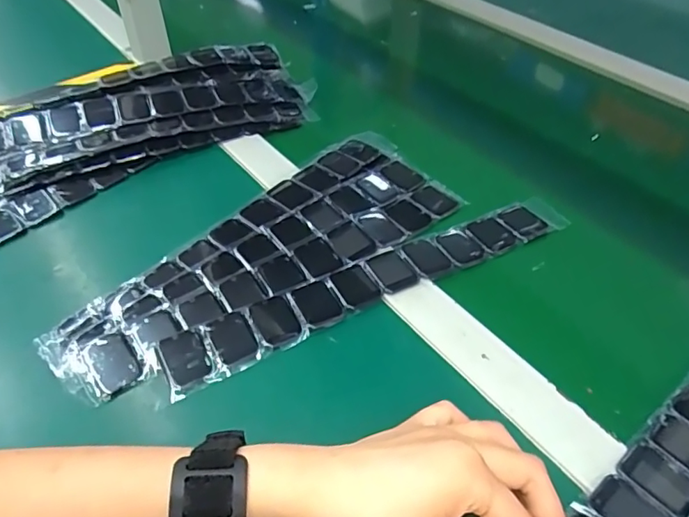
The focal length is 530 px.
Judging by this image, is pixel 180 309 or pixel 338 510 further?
pixel 180 309

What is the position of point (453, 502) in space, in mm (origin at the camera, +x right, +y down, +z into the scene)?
(50, 113, 247)

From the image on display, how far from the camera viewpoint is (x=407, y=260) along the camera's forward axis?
0.422 meters

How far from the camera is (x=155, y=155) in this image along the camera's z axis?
1.690 feet

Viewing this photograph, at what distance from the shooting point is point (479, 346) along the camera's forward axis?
367 mm

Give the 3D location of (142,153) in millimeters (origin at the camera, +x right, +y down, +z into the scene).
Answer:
(-197, -102, 511)

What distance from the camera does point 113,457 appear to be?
25.8 centimetres

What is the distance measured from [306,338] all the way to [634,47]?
0.855 m

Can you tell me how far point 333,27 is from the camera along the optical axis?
1368 mm

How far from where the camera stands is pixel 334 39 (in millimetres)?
1411

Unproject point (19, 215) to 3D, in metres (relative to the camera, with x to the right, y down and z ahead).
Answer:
(-0.284, -0.037, 0.454)

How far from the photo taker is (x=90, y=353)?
0.349 metres

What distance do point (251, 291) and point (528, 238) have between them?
0.768 feet

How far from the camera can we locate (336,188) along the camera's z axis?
479 mm

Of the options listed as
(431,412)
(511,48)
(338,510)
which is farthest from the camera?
(511,48)

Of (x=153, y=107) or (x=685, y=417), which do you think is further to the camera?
(x=153, y=107)

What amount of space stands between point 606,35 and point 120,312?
38.03 inches

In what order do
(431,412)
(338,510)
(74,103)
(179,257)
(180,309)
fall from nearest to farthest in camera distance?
(338,510), (431,412), (180,309), (179,257), (74,103)

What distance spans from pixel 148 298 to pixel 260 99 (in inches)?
11.17

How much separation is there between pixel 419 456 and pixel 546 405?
0.119m

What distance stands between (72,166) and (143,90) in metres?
0.118

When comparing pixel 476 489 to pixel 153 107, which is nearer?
pixel 476 489

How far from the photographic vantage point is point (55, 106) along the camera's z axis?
0.520 metres
